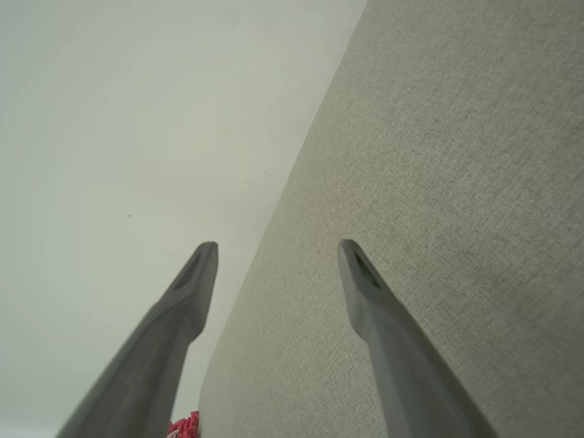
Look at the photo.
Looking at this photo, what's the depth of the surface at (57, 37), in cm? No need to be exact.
I'd say 48 cm.
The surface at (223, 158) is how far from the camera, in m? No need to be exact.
The surface at (223, 158) sits about 0.61 m away.
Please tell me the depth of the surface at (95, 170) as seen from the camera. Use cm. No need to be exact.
Approximately 59 cm.
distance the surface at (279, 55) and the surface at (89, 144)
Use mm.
My estimate is 392 mm.
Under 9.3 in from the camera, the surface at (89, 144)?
no
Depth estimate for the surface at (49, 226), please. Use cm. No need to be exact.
63 cm.
